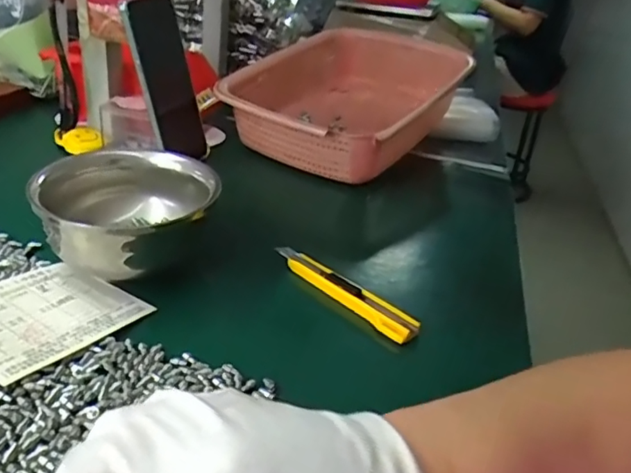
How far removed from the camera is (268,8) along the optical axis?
0.790 metres

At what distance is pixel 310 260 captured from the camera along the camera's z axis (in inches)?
16.65

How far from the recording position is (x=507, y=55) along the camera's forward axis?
82.25 inches

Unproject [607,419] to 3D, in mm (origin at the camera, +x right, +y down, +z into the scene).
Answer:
(131, 82, 253)

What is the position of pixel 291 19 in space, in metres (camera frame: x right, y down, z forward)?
(-0.037, -0.338, 0.849)

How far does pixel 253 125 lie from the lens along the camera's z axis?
576 mm

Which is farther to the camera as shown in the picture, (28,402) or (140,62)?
(140,62)

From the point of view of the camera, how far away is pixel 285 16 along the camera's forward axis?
2.788ft

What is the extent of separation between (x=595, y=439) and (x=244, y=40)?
72.8 cm

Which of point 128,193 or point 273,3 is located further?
point 273,3

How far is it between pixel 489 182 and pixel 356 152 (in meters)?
0.191

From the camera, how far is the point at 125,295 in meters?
0.378

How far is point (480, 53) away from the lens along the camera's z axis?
1921 millimetres

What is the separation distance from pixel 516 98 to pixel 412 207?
6.682 feet

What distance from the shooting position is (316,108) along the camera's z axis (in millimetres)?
890

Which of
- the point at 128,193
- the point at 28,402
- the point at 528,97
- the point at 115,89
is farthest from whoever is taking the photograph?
the point at 528,97

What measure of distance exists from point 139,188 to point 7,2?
14.47 inches

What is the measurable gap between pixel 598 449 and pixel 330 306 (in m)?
0.201

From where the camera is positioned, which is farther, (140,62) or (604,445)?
(140,62)

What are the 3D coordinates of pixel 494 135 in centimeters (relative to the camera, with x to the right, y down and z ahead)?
(23.6, -13.3, 73.0)

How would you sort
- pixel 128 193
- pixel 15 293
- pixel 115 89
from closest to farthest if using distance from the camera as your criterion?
pixel 15 293
pixel 128 193
pixel 115 89

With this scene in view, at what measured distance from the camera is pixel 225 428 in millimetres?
173

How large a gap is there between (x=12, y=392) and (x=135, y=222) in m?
0.170
